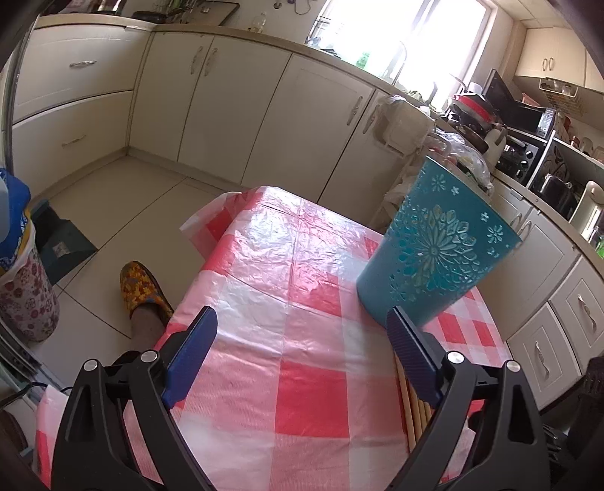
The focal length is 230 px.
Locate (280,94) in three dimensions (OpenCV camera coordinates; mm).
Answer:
(-81, -621, 808)

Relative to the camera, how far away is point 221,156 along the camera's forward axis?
99.1 centimetres

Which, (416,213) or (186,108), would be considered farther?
(186,108)

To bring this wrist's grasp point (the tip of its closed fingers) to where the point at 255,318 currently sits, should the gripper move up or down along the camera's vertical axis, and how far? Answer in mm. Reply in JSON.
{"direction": "down", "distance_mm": 21}

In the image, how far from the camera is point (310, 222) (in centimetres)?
31.8

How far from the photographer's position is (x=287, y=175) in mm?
1020

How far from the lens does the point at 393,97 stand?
70.2 cm

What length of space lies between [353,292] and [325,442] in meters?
0.160

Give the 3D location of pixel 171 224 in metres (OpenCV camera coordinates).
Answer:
(-0.495, -0.080, 0.791)

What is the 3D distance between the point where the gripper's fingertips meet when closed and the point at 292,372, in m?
0.057

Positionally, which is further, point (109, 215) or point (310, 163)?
point (310, 163)

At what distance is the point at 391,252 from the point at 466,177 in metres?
0.721

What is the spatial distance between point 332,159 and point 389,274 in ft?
2.780

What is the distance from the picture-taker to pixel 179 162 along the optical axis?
3.332 ft

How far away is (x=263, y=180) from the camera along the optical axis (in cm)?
104.4

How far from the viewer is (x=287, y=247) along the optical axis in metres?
0.253

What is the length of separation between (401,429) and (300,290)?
15.9 cm

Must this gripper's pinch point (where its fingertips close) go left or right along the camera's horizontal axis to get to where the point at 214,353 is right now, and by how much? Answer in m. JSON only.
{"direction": "left", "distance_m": 0.056}

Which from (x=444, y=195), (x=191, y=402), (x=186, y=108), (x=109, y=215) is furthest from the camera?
(x=186, y=108)

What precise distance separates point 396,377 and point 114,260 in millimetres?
782

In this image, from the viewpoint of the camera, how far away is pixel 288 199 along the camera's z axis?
0.339m

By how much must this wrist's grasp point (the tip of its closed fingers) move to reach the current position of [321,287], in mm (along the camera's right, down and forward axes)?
(22, 7, 98)

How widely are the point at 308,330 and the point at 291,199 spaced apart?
214 mm

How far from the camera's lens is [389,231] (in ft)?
0.721

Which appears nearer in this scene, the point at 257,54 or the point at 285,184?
the point at 257,54

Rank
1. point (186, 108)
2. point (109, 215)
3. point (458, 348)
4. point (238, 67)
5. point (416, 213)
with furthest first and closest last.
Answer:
1. point (186, 108)
2. point (238, 67)
3. point (109, 215)
4. point (458, 348)
5. point (416, 213)

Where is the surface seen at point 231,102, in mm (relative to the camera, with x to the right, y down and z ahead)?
(-296, -616, 838)
